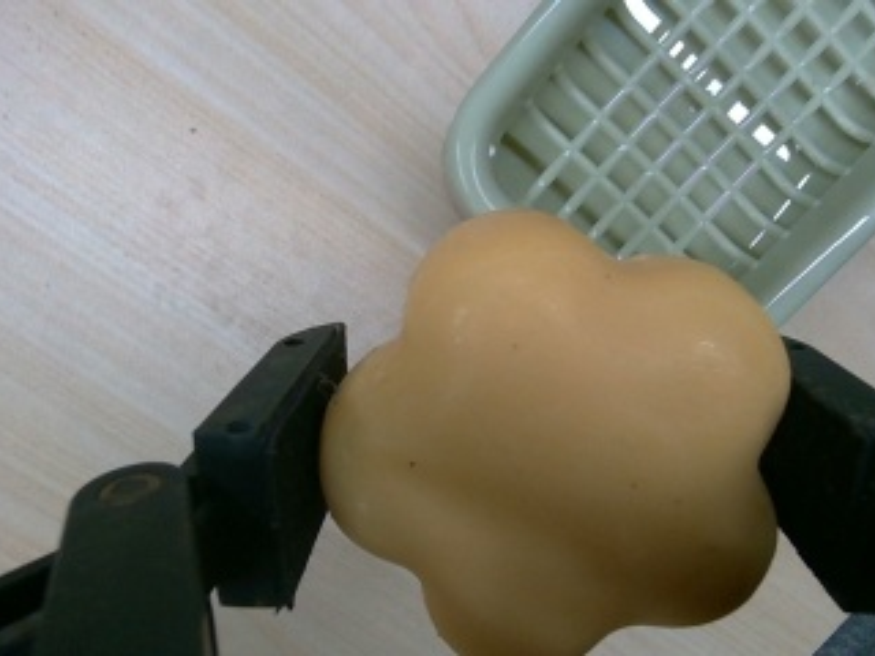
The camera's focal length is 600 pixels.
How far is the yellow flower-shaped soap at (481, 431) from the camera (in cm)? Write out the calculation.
Real size ≈ 5.6 cm
Edges: (326, 418), (759, 455)
Apparent size = √((759 − 326)² + (455 − 418)²) = 435 px
Depth = focal length × real size ÷ apparent size = 600 × 5.6 ÷ 435 = 7.7 cm
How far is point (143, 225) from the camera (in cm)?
15.5
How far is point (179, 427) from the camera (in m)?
0.167
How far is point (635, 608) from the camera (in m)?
0.076
